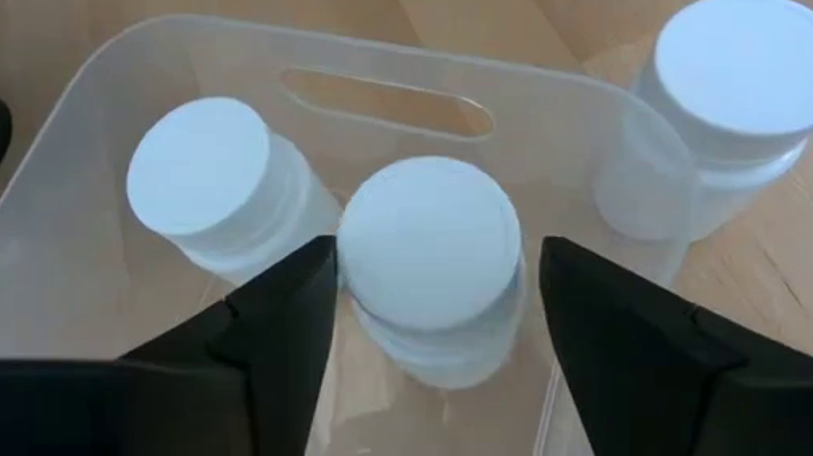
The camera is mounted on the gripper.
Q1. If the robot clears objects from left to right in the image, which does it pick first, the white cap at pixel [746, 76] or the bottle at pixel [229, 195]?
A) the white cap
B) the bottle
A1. B)

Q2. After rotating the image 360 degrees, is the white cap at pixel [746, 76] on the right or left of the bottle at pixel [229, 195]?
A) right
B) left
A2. A)

